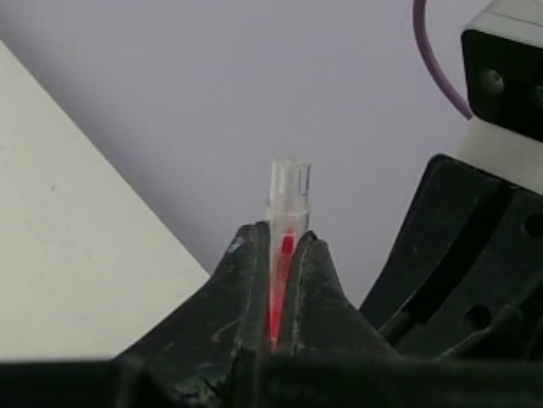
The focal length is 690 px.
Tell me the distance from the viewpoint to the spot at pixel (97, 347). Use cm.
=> 61.5 cm.
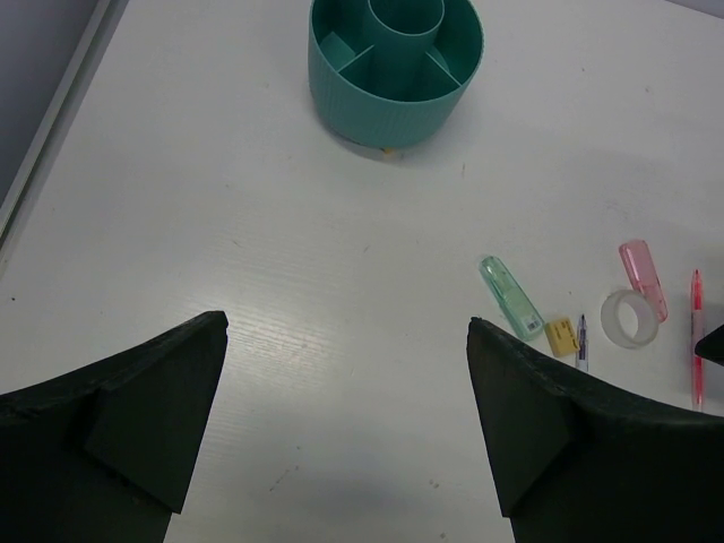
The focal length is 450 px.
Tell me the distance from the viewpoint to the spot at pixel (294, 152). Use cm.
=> 42.7 cm.
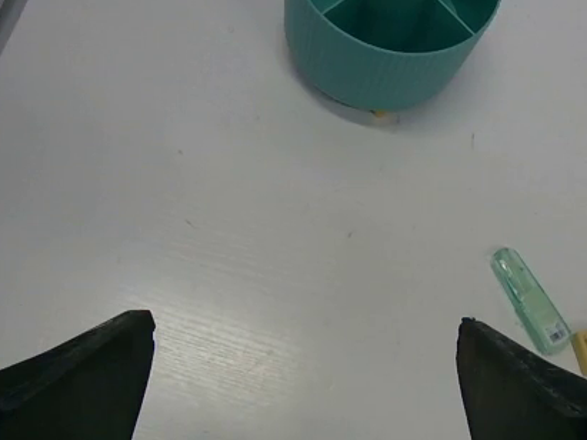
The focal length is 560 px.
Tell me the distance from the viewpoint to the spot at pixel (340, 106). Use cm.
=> 45.4 cm.
